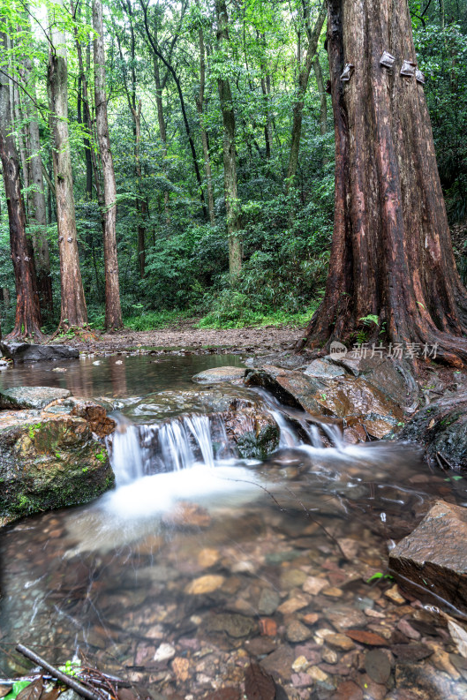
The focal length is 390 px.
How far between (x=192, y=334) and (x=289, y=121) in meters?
15.2

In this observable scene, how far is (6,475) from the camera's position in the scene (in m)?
3.19

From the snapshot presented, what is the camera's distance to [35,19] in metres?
10.4

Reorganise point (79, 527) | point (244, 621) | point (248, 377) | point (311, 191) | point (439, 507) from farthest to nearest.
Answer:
1. point (311, 191)
2. point (248, 377)
3. point (79, 527)
4. point (439, 507)
5. point (244, 621)

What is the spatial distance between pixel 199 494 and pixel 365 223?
4559mm

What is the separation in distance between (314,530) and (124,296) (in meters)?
20.8

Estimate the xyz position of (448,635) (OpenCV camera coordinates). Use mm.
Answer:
(1025, 1357, 1866)

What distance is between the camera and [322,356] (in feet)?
20.8

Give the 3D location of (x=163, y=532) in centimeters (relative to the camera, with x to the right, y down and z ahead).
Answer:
(-56, 146, 313)

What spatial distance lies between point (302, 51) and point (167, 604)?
105ft

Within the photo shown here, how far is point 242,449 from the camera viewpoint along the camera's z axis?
4.61 metres

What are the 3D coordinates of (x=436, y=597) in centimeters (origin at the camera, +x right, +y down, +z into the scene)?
(108, 132, 209)

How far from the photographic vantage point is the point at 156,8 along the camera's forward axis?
22.4 m

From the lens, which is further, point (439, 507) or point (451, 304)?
point (451, 304)

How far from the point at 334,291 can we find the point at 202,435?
3378 millimetres

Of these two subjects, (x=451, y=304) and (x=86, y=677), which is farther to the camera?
(x=451, y=304)

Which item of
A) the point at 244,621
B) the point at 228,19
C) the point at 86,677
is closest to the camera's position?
the point at 86,677

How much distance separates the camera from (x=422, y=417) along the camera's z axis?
453cm

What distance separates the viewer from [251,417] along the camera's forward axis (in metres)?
4.76

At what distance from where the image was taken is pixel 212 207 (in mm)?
20196

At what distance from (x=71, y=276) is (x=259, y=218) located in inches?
369

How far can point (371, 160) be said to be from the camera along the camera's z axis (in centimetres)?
590
